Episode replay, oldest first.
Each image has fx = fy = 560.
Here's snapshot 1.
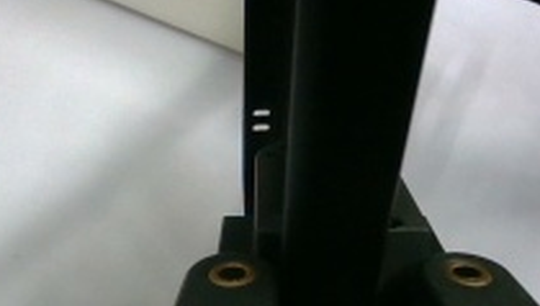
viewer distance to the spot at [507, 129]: 34 cm
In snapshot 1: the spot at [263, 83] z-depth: 17 cm
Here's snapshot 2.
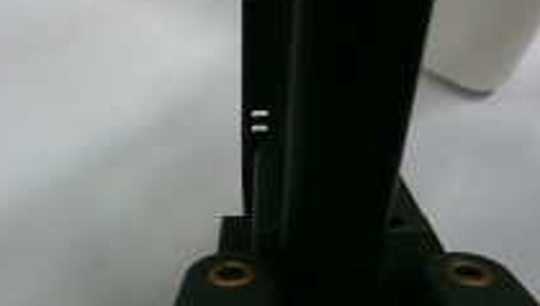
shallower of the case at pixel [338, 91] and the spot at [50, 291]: The case at pixel [338, 91]
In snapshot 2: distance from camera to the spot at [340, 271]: 7 cm
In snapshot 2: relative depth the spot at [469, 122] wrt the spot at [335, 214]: 23 cm
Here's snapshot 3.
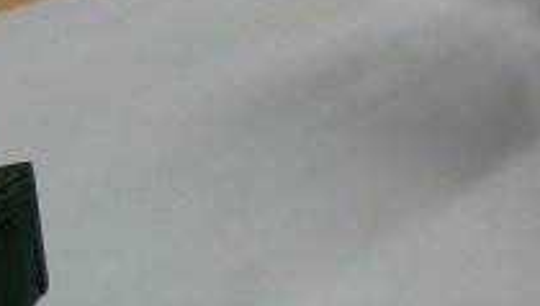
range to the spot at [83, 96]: 30 cm
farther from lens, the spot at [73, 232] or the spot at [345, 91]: The spot at [345, 91]
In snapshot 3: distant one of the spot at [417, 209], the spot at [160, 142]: The spot at [160, 142]
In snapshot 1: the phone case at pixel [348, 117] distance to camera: 6 cm
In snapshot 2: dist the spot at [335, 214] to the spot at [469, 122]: 25 cm
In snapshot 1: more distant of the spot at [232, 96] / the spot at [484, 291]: The spot at [232, 96]
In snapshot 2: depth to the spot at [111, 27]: 31 cm
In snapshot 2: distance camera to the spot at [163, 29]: 32 cm
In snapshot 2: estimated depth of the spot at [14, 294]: 20 cm
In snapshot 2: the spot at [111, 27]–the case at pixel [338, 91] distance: 28 cm
